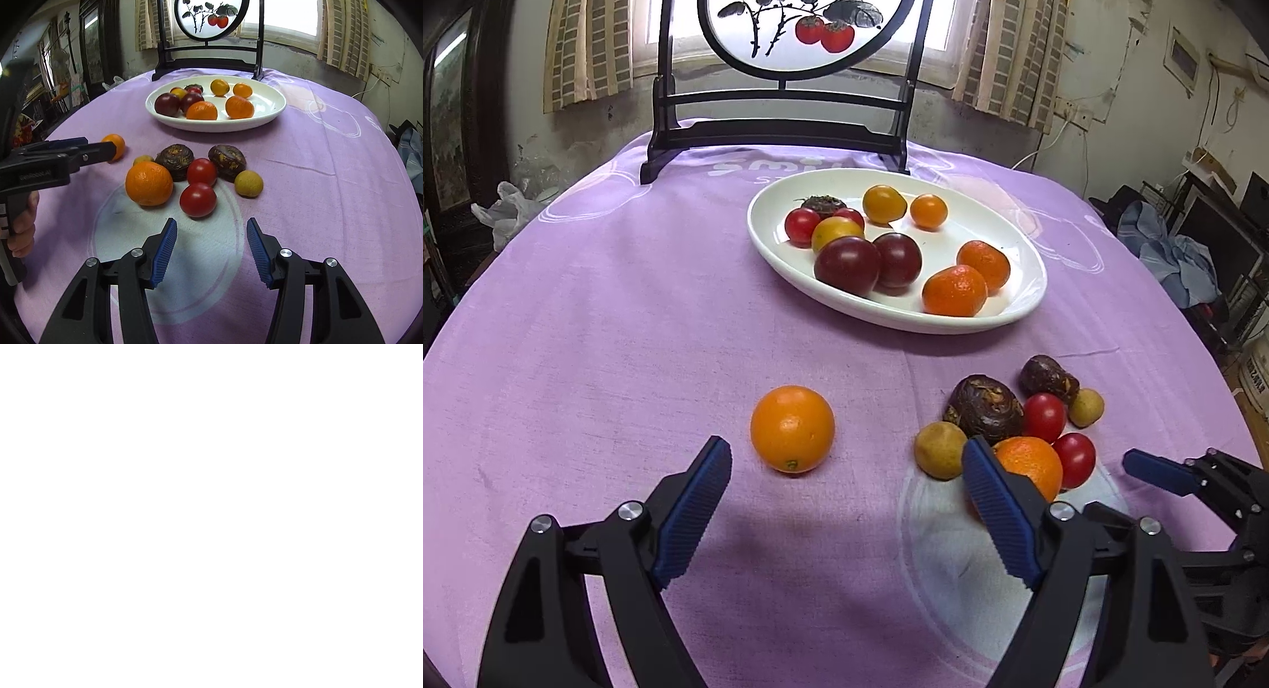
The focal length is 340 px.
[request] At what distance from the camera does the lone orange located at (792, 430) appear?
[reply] 133 millimetres
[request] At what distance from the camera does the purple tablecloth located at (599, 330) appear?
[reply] 183 millimetres
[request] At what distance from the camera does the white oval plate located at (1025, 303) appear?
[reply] 218 millimetres
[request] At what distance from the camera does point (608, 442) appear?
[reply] 139 millimetres
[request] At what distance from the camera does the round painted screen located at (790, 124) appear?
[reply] 404 millimetres
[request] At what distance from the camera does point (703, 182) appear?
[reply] 344 millimetres
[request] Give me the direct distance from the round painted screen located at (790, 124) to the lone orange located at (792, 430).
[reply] 438 millimetres
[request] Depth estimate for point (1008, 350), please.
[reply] 227 millimetres
